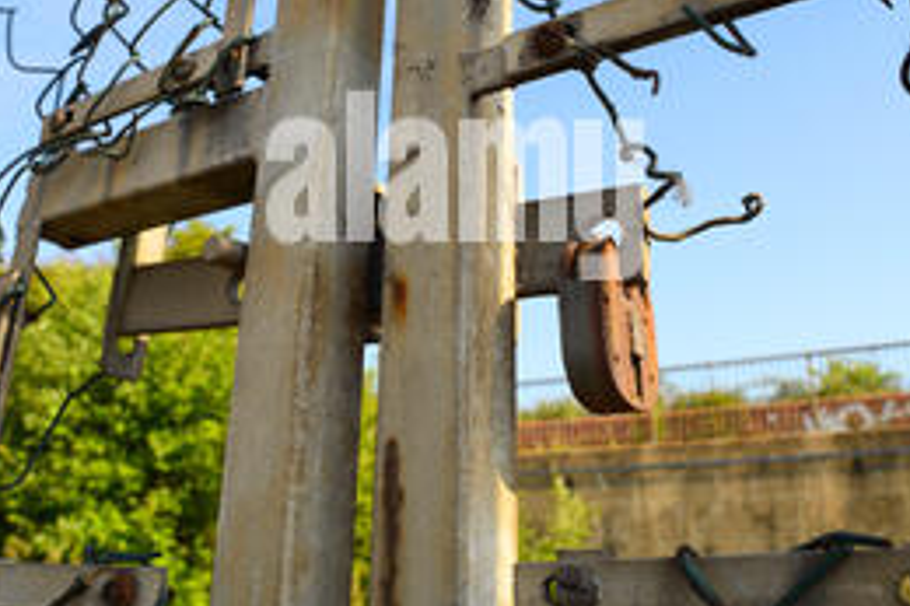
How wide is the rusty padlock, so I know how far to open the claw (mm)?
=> Approx. 46 millimetres.
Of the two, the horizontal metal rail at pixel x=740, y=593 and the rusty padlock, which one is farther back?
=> The rusty padlock.
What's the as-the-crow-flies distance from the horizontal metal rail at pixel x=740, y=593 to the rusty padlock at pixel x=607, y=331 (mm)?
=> Approx. 135 millimetres.
